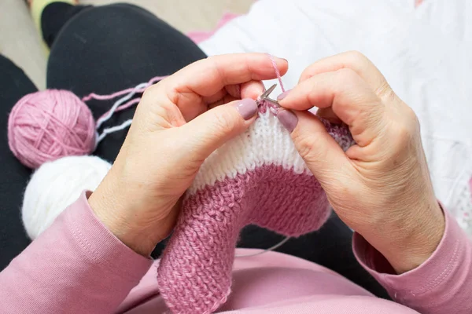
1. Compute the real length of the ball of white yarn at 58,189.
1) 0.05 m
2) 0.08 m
2
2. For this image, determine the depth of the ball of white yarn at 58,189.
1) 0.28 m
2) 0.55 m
2
